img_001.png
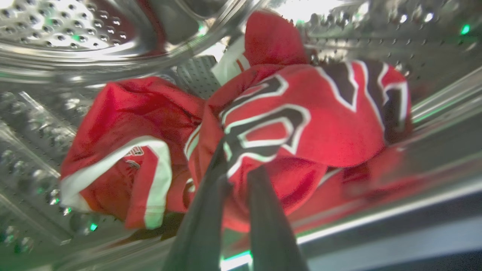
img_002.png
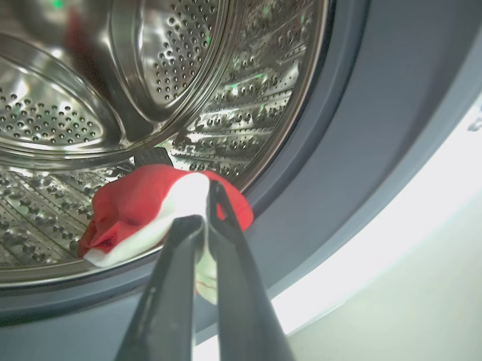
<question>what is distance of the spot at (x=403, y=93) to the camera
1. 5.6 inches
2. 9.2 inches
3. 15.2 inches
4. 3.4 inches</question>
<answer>1</answer>
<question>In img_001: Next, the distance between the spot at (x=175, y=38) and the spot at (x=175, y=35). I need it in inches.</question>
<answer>0.2 inches</answer>
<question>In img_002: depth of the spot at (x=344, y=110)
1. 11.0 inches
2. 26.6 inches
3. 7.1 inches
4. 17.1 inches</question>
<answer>3</answer>
